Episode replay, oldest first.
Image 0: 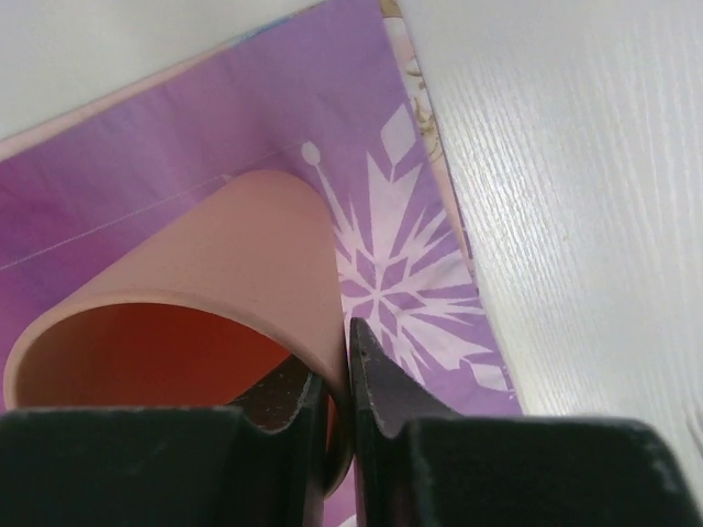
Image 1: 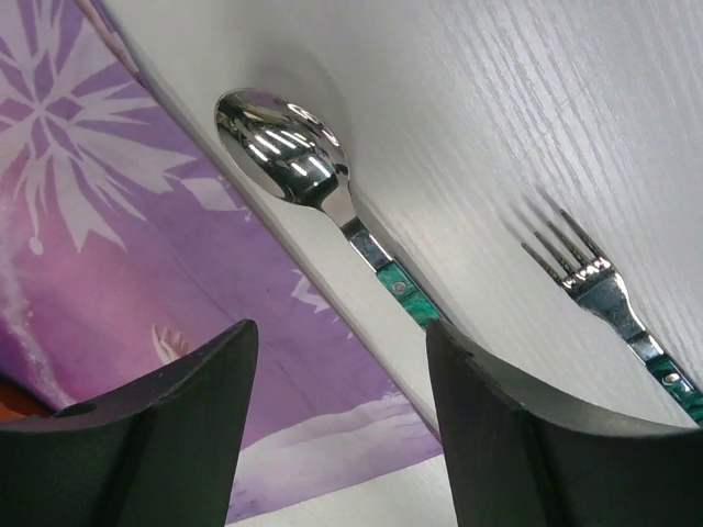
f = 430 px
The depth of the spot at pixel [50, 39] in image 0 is 187 mm.
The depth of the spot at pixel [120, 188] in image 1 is 201 mm.
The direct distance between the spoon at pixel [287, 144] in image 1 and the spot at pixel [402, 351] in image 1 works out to 123 mm.
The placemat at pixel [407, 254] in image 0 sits 221 mm from the camera.
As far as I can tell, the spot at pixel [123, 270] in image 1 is 225 mm from the camera.
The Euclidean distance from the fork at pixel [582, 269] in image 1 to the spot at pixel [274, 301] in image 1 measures 149 mm.
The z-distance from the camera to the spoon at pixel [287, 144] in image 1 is 173 mm.
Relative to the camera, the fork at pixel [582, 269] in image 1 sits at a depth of 196 mm.
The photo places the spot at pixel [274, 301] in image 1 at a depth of 223 mm.
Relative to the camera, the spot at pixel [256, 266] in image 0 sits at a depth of 115 mm.
